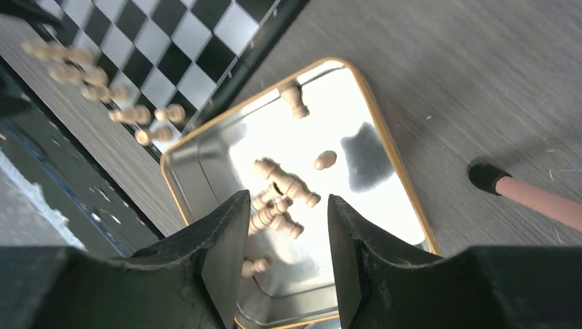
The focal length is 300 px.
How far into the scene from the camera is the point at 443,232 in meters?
0.249

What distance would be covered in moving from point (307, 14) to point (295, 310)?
264 millimetres

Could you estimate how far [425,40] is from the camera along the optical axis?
22.5 cm

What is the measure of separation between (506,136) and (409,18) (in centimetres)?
11.6

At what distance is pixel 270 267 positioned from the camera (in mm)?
305

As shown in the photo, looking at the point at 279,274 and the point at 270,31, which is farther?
the point at 279,274

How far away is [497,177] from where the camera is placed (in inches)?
8.05

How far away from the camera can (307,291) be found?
299 millimetres

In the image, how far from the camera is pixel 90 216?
382mm

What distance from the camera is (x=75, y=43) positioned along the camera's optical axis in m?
0.314

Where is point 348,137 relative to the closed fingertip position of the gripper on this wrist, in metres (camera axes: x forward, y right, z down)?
(0.107, 0.052, -0.041)

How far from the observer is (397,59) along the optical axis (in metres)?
0.234

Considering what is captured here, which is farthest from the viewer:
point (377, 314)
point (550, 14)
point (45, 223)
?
point (45, 223)

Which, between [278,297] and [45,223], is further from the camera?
[45,223]

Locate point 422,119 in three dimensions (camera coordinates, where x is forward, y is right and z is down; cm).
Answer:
(23.7, 10.4, -3.7)

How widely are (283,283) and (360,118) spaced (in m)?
0.182

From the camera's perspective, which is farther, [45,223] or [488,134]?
[45,223]

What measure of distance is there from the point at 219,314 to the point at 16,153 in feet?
1.565

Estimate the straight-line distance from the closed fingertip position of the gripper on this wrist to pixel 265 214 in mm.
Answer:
133

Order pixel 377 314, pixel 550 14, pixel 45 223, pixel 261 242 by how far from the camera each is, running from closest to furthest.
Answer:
pixel 377 314 < pixel 550 14 < pixel 261 242 < pixel 45 223

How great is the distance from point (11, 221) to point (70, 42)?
303 millimetres

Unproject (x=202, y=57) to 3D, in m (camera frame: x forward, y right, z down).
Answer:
(0.270, -0.082, -0.099)

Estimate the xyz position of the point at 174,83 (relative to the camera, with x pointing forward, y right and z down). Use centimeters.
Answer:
(28.5, -11.4, -7.9)

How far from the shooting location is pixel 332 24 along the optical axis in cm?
24.4

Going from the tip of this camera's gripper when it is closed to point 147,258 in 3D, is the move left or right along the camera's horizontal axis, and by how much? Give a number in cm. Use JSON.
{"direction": "left", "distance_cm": 2.9}

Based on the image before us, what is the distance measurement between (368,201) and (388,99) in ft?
0.292

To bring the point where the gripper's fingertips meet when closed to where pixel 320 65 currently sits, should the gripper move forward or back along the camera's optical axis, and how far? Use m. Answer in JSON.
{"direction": "forward", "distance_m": 0.051}
